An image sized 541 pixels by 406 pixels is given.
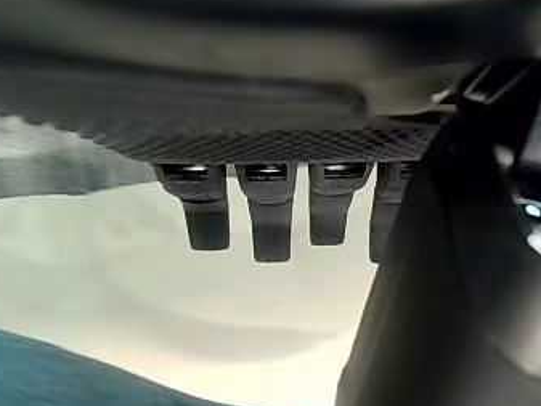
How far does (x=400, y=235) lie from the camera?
68mm

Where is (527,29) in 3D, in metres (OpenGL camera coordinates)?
(0.025, 0.017, -0.046)

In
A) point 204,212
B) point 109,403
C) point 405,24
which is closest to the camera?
point 405,24

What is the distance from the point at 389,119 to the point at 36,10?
50 mm

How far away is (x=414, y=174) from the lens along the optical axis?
0.067m

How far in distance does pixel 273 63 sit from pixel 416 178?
0.025 metres

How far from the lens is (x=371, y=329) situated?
0.240ft

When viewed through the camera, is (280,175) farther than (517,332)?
Yes

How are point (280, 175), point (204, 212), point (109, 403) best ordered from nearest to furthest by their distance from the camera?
point (109, 403), point (280, 175), point (204, 212)

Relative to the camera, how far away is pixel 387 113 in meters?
0.070

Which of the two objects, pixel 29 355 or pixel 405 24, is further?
pixel 29 355

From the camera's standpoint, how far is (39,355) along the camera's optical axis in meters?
0.082

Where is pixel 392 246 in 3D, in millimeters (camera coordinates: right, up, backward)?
(18, -6, -71)

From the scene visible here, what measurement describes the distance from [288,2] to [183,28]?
12mm

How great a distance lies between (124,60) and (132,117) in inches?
0.52

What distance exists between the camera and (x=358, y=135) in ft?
0.278

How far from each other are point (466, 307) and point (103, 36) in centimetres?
5.1

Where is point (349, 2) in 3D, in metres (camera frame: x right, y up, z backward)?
(0.008, 0.019, -0.047)

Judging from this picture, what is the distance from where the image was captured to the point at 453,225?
0.056 m

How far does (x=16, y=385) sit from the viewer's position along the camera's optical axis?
2.97 inches

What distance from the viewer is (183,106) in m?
0.067

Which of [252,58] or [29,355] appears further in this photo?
[29,355]

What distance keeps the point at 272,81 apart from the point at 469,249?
3.0 cm
